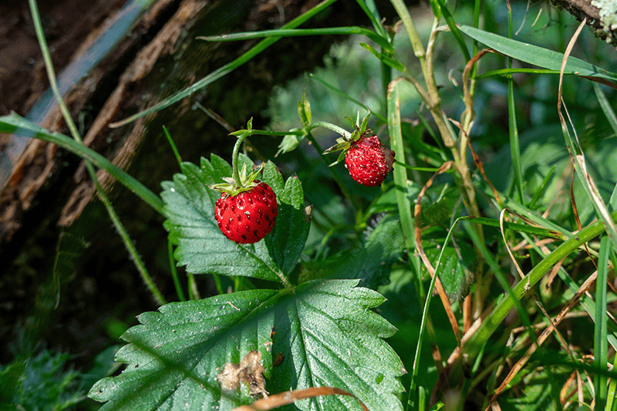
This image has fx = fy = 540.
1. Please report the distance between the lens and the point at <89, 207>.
0.141 m
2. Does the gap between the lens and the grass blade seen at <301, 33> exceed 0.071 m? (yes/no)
yes
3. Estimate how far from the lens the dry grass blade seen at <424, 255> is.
0.102 m
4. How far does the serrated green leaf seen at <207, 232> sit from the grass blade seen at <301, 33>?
0.045 m
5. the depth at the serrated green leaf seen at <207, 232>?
0.114 m
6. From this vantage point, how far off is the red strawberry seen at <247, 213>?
0.094 m
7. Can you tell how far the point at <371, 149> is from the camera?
0.099 m
